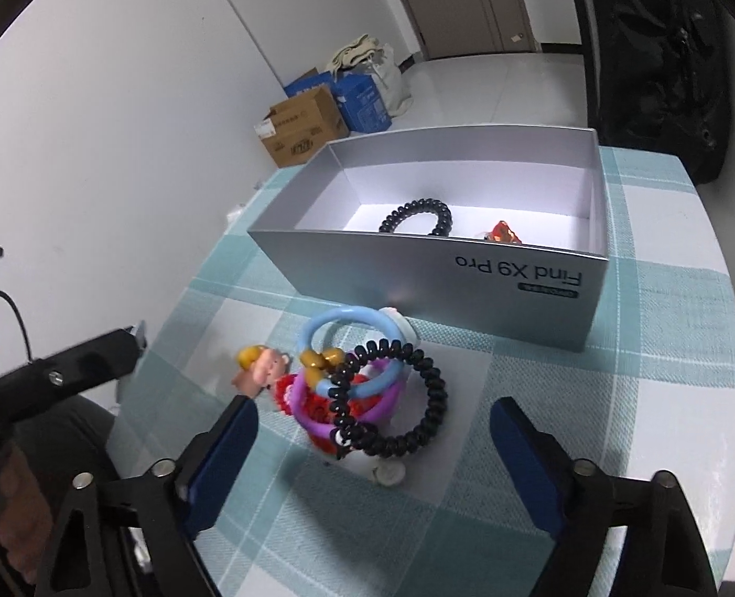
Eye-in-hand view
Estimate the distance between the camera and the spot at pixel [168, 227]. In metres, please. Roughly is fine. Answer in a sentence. The spot at pixel [168, 227] appears at a camera distance of 0.88 m.
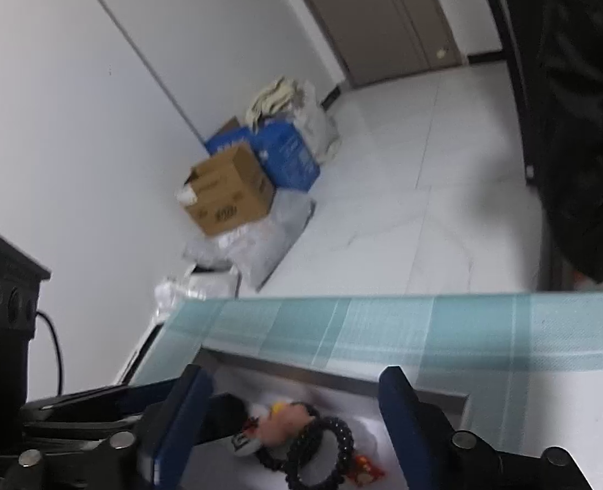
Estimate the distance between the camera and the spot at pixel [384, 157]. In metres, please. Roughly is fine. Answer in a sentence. The spot at pixel [384, 157] appears at a camera distance of 1.36 m.
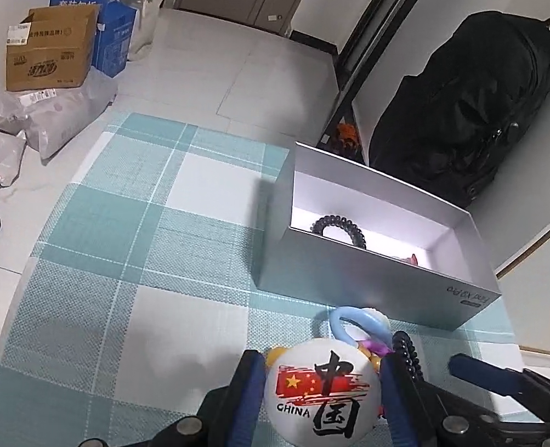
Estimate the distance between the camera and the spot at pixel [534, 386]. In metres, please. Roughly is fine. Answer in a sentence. The spot at pixel [534, 386] appears at a camera distance of 0.15 m.
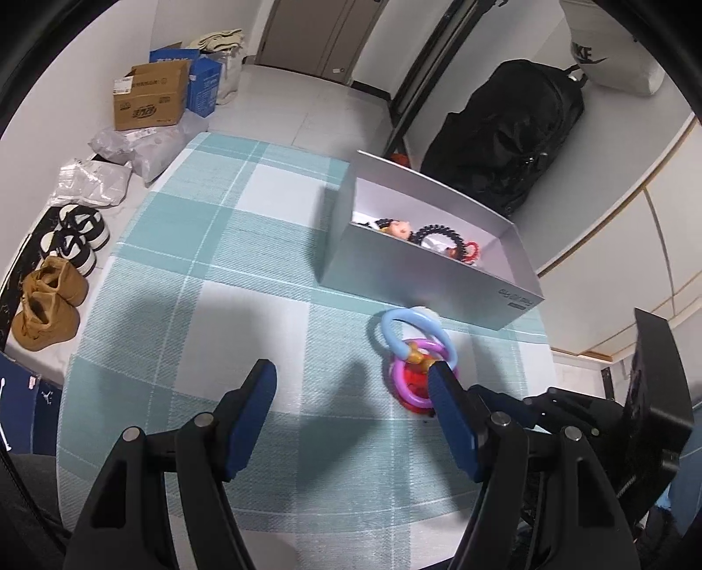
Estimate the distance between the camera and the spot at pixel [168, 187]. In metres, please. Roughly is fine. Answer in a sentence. The spot at pixel [168, 187] appears at a camera distance of 0.18 m.
